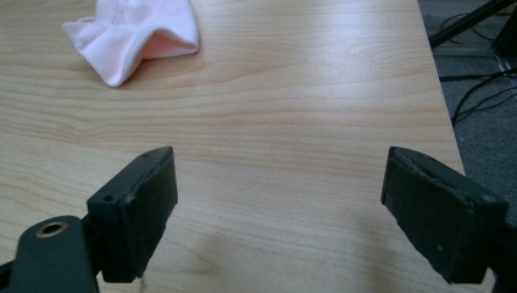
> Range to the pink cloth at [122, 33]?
About 7.9 in
